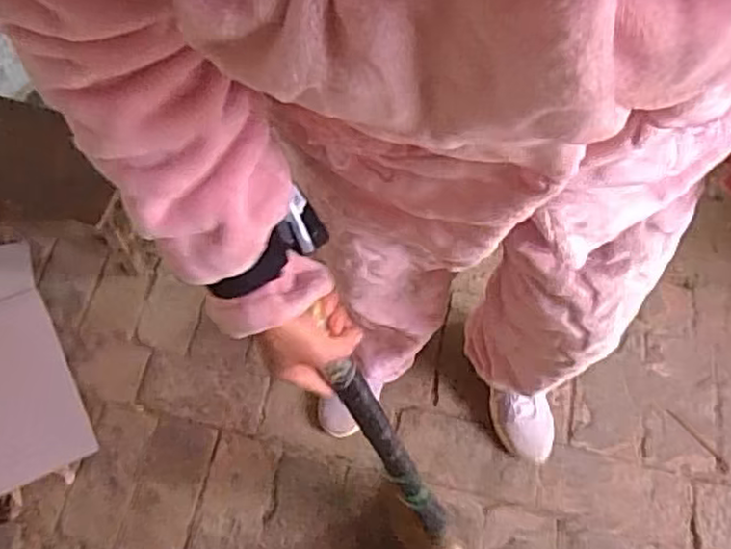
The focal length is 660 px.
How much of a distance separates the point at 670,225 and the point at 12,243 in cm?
117.0

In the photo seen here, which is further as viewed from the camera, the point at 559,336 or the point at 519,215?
the point at 559,336

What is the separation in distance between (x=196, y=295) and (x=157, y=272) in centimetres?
9.7

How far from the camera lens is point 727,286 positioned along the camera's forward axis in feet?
4.30

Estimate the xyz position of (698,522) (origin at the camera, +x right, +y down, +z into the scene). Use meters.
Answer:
(0.515, 0.387, 1.132)

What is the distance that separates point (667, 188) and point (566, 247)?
8.5 centimetres

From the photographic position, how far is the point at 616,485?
115.0 cm

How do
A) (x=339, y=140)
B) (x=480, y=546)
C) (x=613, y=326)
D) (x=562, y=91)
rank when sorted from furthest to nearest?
(x=480, y=546), (x=613, y=326), (x=339, y=140), (x=562, y=91)

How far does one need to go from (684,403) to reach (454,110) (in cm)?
112.9

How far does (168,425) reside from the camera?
3.863 ft

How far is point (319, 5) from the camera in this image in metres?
0.21

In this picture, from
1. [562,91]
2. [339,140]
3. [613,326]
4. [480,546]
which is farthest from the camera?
[480,546]

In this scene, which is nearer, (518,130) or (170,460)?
(518,130)

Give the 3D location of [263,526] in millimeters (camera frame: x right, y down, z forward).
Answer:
(-177, 421, 1117)

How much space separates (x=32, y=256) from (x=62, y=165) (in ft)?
0.88

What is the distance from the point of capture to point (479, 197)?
16.93 inches

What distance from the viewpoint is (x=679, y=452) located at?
116.6 cm

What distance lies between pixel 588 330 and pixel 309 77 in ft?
1.75

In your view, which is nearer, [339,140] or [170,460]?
[339,140]

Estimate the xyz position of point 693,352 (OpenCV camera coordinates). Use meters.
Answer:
(0.568, 0.132, 1.246)

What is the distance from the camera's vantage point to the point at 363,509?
1.12 meters

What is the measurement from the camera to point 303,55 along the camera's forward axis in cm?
22.1

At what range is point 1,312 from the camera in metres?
1.23
